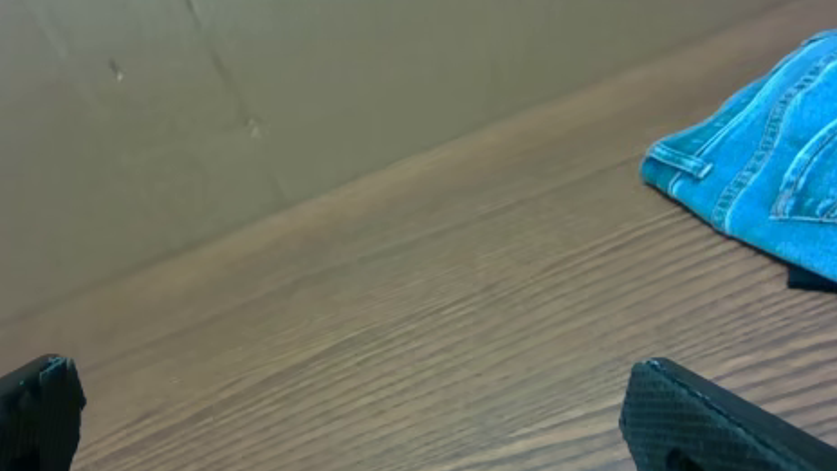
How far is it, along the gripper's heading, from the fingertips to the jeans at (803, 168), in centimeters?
roughly 22.2 centimeters

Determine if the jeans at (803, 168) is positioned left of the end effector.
nope

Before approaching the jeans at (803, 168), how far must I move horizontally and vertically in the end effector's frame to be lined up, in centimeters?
right by 24.8 centimeters / down by 5.9 centimeters

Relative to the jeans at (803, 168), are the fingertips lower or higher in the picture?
lower

